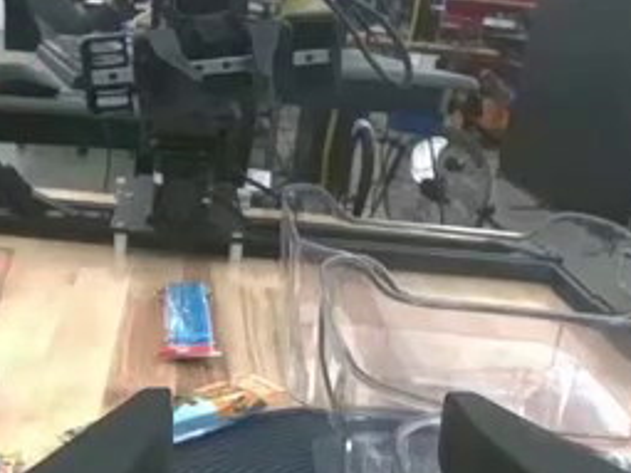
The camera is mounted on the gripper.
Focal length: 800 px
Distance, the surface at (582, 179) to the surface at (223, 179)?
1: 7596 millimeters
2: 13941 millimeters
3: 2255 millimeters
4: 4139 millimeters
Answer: 4
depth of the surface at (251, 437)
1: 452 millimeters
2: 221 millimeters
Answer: 1
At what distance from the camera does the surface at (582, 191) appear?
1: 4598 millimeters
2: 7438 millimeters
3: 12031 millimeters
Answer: 1
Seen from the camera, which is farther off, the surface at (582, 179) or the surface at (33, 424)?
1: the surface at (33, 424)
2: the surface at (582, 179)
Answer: 2
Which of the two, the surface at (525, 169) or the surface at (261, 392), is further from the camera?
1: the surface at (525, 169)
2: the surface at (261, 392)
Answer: 1
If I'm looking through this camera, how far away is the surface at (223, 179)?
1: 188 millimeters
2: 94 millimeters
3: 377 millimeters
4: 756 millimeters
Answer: 4
